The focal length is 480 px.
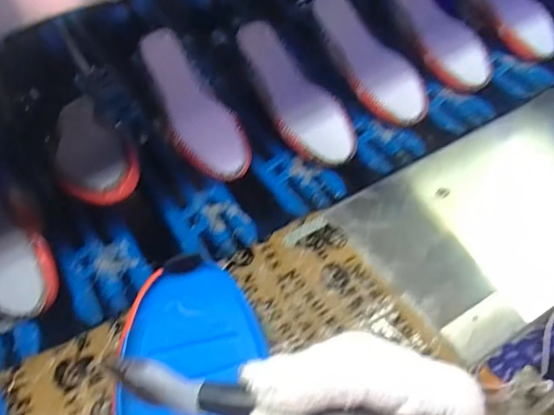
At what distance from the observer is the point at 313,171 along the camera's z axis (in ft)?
2.194

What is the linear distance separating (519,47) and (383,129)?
0.992ft

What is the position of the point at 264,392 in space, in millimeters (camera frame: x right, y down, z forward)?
(-5, 79, 205)

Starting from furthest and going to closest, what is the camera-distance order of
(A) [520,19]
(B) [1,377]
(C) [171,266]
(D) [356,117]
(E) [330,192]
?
(A) [520,19] → (D) [356,117] → (E) [330,192] → (B) [1,377] → (C) [171,266]

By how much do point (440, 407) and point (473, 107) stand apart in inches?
25.11

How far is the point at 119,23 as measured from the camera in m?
0.789

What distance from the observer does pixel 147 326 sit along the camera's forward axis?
12.51 inches

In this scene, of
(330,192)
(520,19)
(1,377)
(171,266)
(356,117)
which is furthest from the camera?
(520,19)

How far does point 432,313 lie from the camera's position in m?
0.500

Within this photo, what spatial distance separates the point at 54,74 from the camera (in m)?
0.817

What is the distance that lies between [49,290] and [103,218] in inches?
5.49

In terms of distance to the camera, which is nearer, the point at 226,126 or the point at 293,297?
the point at 293,297

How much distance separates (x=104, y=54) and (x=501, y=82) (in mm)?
650

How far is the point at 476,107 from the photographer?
746mm

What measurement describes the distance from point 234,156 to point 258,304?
9.04 inches

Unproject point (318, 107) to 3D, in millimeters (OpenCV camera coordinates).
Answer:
(60, -142, 685)

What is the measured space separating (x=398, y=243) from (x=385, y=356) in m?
0.357

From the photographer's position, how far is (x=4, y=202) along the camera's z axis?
22.58 inches

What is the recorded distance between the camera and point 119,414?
29.2 cm

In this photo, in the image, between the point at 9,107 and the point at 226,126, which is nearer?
the point at 226,126

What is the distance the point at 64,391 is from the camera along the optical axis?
0.467m

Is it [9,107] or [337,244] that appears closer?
[337,244]

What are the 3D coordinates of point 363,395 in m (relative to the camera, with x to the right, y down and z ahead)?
(0.037, 0.080, 0.205)
